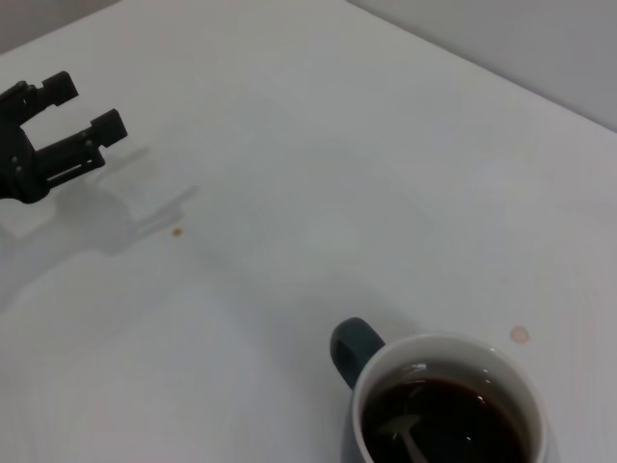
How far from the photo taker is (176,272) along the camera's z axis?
401 millimetres

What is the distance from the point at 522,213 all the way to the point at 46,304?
1.085ft

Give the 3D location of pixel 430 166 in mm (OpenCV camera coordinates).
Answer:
(89, -51, 450)

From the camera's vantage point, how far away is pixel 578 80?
458mm

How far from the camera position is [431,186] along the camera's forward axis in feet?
1.431

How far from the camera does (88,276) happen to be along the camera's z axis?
404 millimetres

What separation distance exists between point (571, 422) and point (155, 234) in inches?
11.53

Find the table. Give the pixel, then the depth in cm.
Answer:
(176, 231), 42.4 cm

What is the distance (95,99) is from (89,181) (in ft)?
0.352

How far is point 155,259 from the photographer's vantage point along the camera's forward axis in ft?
1.342

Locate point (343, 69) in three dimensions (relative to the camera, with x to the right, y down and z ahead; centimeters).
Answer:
(2.6, -15.0, 53.8)

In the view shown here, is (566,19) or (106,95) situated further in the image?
(106,95)

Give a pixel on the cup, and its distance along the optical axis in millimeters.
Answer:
(445, 415), 285 millimeters

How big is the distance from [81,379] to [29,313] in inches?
2.68

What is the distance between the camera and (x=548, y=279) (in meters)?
0.378

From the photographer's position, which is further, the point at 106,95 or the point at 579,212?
the point at 106,95

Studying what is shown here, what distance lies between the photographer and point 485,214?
41.6 centimetres

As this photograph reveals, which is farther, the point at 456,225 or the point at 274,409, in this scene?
the point at 456,225

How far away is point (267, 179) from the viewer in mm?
452
